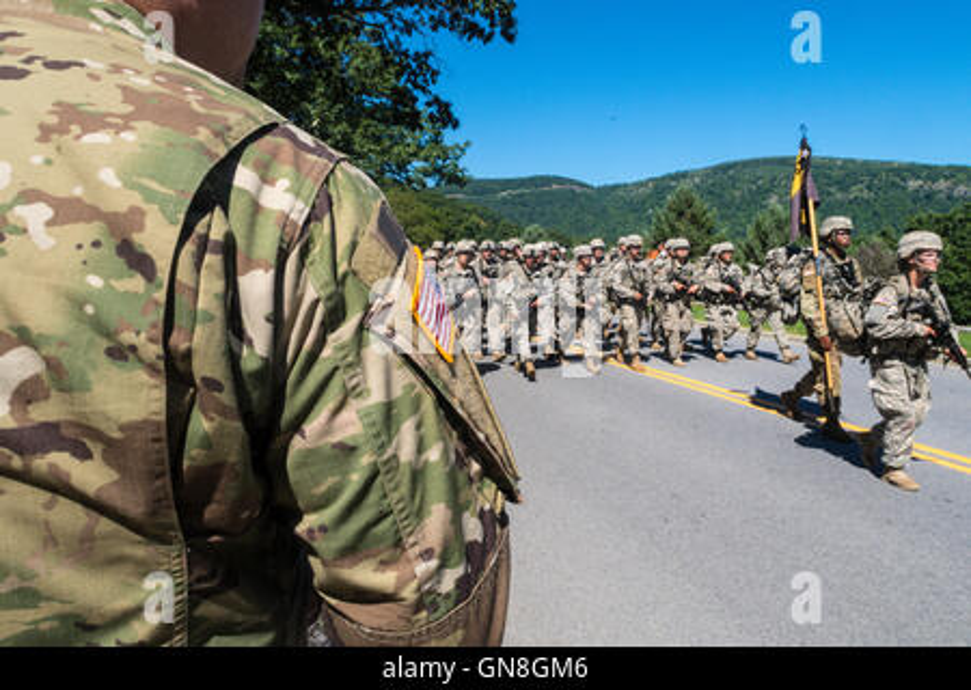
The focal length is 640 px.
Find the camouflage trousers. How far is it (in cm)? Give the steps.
Location: (898, 408)
Edge pixels: (896, 468), (898, 361)
Apparent span = √((898 − 896)² + (468 − 361)²) = 107 px
Actual span ≈ 74.8 cm
Depth = focal length × actual span / apparent span = 640 × 74.8 / 107 = 447.4 cm
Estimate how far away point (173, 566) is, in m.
1.48
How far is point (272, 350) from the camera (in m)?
1.46
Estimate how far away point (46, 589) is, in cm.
142.6
